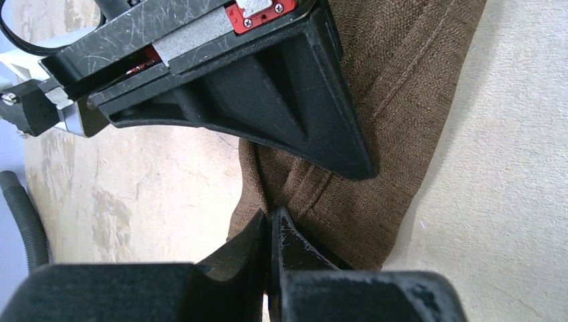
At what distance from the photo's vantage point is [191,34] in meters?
0.086

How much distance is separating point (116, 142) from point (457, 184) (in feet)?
0.978

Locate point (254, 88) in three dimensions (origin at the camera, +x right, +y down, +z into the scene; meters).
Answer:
(-0.013, -0.029, 0.112)

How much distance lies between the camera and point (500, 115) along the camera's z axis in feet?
0.393

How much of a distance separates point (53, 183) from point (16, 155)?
5.10 inches

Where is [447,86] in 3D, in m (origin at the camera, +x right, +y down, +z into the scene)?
(0.069, -0.033, 0.124)

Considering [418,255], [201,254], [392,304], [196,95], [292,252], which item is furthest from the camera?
[201,254]

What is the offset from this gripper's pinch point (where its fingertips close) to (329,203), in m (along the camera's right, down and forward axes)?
(0.030, -0.004, 0.006)

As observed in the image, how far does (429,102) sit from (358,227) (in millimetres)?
70

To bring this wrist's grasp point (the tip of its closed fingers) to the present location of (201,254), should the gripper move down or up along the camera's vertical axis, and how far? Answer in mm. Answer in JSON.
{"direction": "down", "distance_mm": 49}

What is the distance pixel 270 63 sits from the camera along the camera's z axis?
0.105 m

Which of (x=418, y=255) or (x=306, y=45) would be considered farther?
(x=418, y=255)

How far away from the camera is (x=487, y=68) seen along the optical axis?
0.395ft

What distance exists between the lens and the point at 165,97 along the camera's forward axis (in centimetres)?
12.3

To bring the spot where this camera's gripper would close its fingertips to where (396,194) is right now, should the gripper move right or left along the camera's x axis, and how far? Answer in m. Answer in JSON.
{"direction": "right", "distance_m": 0.061}

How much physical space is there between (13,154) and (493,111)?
2.001 feet

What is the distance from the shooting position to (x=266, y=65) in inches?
4.06

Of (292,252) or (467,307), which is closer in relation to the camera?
(292,252)

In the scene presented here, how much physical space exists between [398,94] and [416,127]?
0.057 feet

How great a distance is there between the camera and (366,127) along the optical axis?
0.138 meters

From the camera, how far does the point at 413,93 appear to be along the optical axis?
5.06 inches

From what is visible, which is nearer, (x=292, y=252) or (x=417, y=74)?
(x=292, y=252)

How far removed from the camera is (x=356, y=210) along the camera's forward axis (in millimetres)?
150

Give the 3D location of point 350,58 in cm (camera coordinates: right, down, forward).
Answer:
(2.9, -4.9, 13.4)

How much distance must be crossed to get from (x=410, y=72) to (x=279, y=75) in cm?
6.1

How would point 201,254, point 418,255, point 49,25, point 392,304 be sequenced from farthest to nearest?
point 49,25 → point 201,254 → point 418,255 → point 392,304

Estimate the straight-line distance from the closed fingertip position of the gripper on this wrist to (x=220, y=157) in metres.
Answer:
0.081
